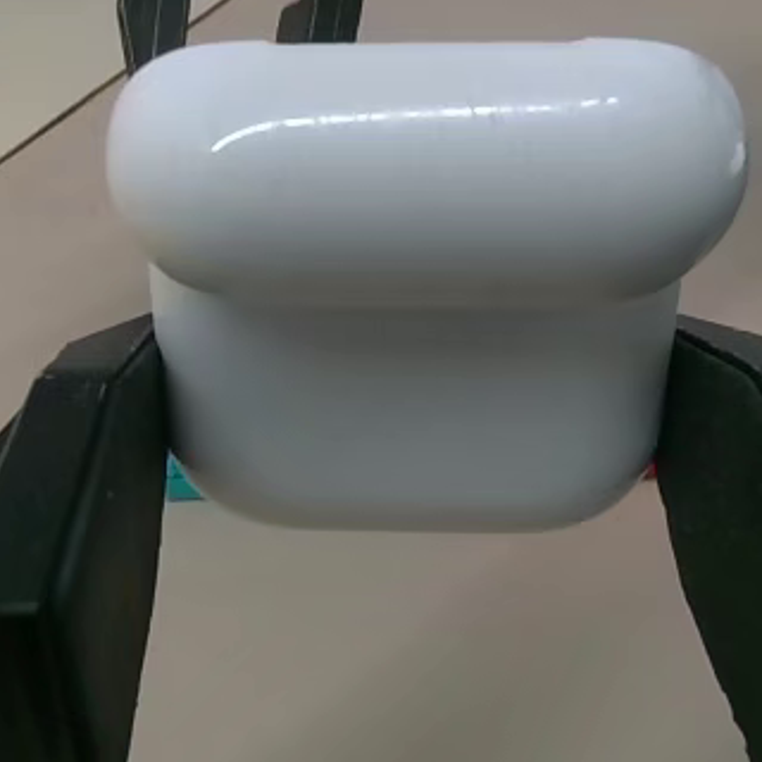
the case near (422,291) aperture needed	4.6 centimeters
